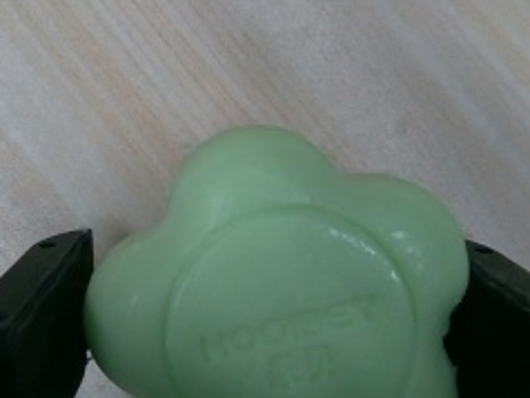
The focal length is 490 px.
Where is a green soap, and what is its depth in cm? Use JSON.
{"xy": [270, 305], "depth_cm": 6.3}
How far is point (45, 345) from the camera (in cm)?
6.9
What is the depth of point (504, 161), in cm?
10.9
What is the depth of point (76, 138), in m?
0.107
